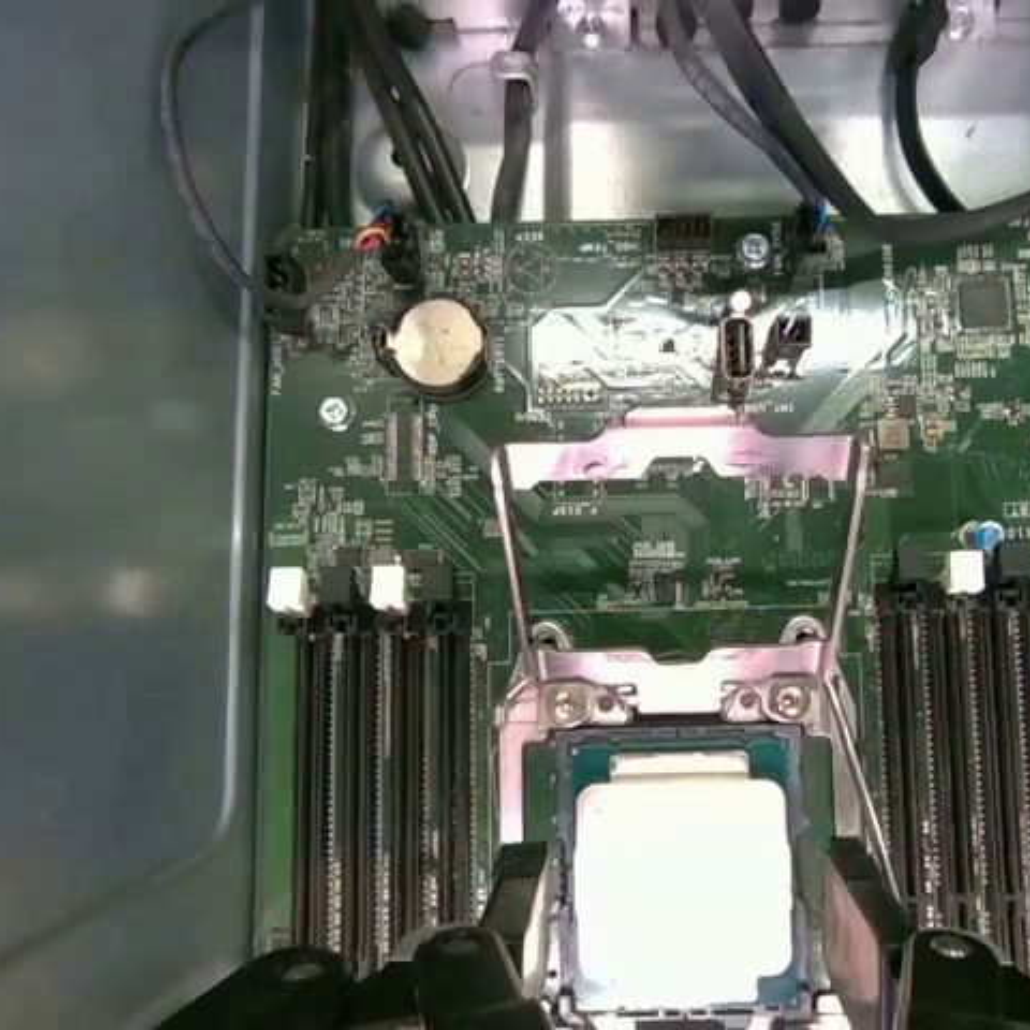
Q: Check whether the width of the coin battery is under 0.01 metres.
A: No
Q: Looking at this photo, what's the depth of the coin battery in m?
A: 0.186
